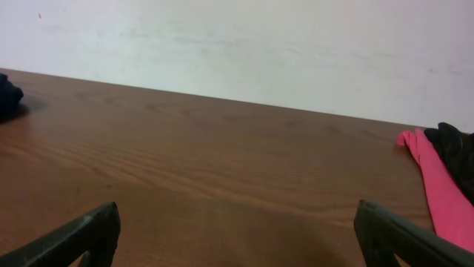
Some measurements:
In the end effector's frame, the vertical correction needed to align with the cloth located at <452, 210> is 6.3 inches down.
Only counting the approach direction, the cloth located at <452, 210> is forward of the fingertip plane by 7.1 inches.
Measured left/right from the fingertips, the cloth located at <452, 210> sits 11.6 inches right.
